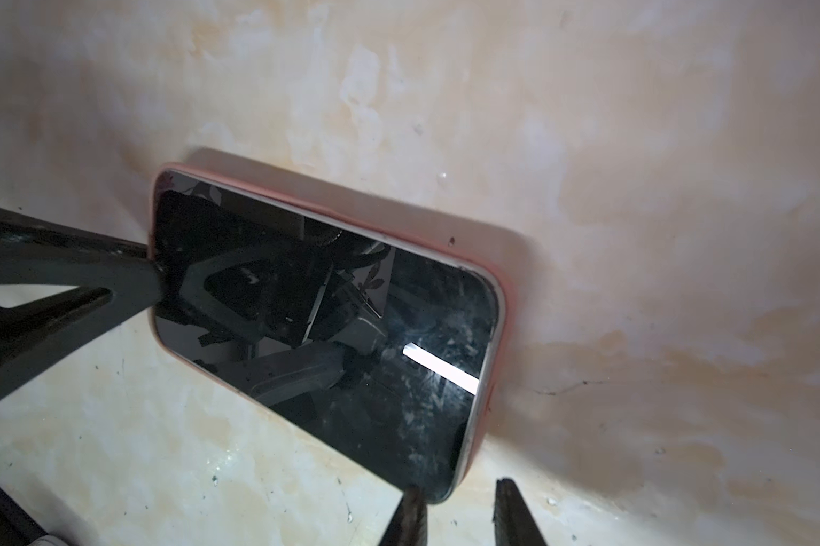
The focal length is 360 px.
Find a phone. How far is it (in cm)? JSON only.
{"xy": [346, 324], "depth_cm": 11.8}
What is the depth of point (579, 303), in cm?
10.3
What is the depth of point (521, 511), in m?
0.079
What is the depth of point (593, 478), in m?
0.108
